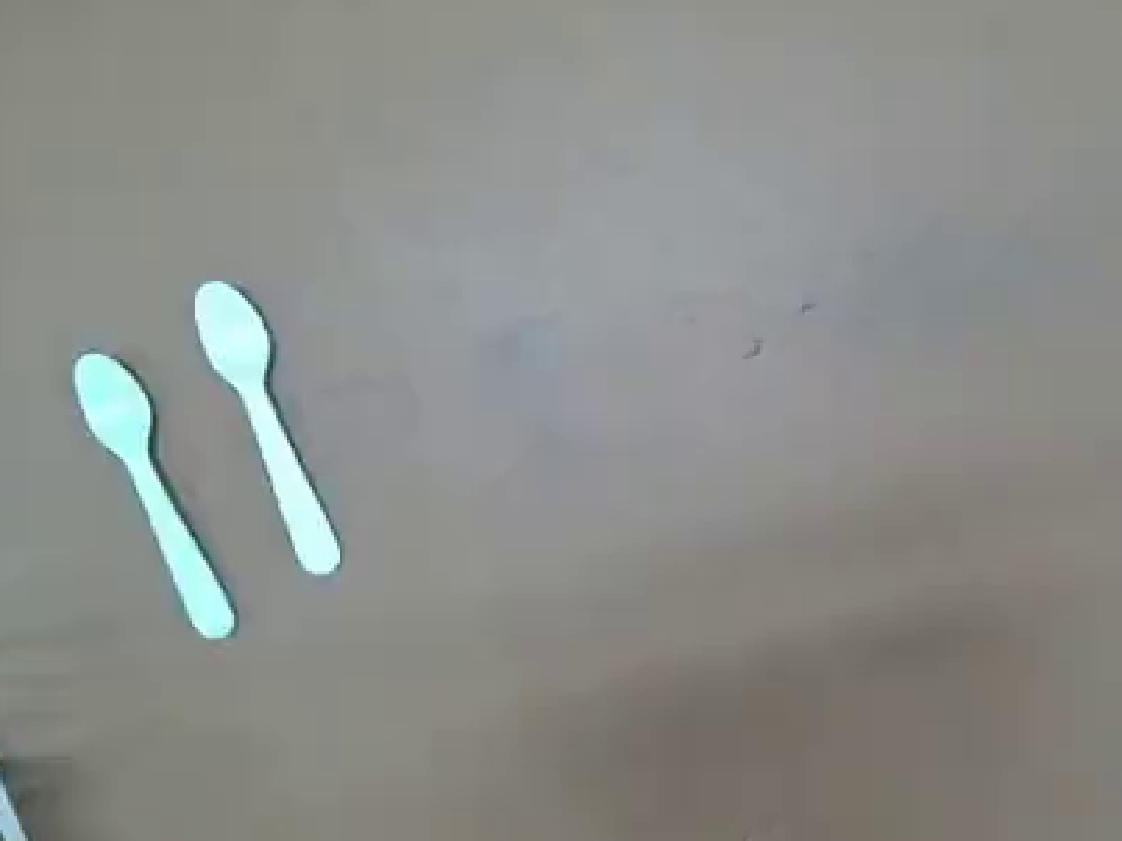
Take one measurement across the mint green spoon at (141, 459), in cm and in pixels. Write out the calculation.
True size: about 16.0 cm
Edges: (90, 355), (229, 634)
Apparent size = sqrt((229 - 90)^2 + (634 - 355)^2) = 312 px
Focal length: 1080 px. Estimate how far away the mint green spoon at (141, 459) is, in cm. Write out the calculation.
Depth = focal length * true size / apparent size = 1080 * 16.0 / 312 = 55.4 cm
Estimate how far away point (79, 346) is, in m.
0.553
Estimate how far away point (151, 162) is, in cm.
54.0
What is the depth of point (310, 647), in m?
0.581
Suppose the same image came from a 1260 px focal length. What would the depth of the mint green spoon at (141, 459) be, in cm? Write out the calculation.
Depth = focal length * true size / apparent size = 1260 * 16.0 / 312 = 64.6 cm
